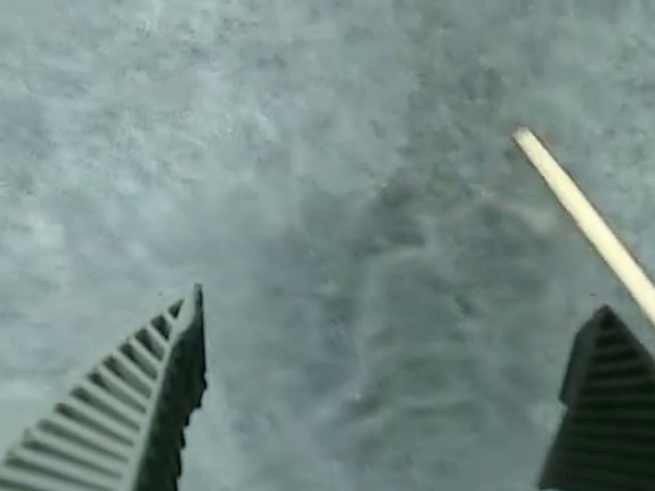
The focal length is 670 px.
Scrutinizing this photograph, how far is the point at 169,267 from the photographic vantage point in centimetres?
16.8

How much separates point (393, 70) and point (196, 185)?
0.060 meters

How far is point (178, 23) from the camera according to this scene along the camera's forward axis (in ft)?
0.569

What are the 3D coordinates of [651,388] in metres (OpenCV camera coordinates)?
(0.046, 0.020, 0.100)

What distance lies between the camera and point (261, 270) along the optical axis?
16.9 cm

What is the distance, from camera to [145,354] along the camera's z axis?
0.108 m

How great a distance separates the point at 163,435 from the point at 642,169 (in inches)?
5.55

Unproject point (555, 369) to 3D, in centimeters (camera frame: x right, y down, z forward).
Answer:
(5.7, 3.1, 17.4)

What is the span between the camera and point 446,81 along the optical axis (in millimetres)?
177

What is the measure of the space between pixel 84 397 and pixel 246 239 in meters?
0.077

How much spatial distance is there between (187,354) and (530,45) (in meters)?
0.123

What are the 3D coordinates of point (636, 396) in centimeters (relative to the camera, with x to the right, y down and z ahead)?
(4.3, 2.1, 9.9)

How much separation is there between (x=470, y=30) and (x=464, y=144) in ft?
0.100

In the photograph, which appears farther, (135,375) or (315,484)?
(315,484)

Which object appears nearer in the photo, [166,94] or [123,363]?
[123,363]

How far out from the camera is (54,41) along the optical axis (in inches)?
6.71

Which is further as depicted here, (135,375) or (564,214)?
(564,214)

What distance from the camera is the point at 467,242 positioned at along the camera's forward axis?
0.175 m

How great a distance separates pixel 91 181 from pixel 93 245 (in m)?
0.016

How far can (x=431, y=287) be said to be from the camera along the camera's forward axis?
0.567 feet

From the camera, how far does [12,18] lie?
0.170 metres
